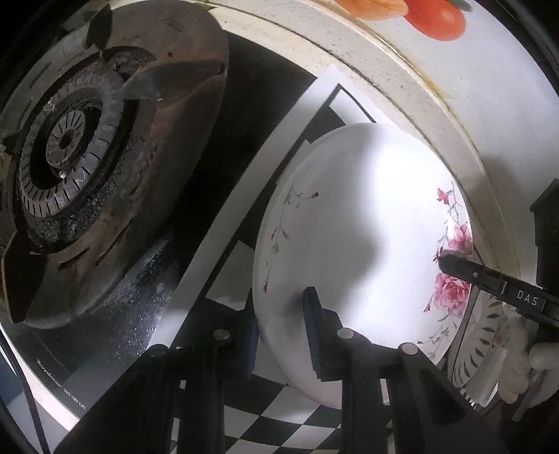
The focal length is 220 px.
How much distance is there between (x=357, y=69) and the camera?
11.5cm

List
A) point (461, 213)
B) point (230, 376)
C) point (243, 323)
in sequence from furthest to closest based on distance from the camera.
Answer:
point (461, 213) > point (243, 323) > point (230, 376)

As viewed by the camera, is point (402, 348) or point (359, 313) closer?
point (402, 348)

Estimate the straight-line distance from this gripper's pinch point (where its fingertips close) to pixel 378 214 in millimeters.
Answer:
84

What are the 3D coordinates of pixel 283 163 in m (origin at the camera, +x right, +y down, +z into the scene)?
(0.001, -0.035, 0.101)

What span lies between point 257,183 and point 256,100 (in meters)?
0.048

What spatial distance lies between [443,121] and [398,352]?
15.8 centimetres

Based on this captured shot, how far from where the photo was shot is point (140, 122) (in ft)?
0.226

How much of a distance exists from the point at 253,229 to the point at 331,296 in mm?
69

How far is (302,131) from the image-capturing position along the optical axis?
103 millimetres

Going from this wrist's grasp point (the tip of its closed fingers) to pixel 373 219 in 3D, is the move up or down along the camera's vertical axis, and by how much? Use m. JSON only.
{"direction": "up", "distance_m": 0.046}

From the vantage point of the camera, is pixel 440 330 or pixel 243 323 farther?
pixel 440 330

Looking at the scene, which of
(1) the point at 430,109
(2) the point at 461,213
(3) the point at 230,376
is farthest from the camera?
(2) the point at 461,213

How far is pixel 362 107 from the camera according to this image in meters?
0.117

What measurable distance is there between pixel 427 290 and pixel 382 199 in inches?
3.47

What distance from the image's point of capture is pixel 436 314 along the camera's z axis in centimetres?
13.5

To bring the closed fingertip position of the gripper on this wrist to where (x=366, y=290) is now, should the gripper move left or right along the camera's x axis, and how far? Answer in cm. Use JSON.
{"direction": "right", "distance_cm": 6.0}

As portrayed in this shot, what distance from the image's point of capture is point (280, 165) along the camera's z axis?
10.0cm

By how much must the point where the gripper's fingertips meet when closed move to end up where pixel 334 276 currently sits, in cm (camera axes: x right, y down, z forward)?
(3.4, -0.9, 0.1)

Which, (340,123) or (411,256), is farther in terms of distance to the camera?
(411,256)

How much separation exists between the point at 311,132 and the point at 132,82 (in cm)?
10.2

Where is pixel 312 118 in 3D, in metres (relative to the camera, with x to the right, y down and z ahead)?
(0.017, -0.065, 0.105)

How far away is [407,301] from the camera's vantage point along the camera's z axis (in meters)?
0.143

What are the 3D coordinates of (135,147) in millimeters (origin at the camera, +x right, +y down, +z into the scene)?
(-61, -37, 68)

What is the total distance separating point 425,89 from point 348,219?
114 mm

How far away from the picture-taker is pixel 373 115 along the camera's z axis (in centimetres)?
11.9

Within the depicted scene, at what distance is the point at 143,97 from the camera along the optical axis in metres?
0.072
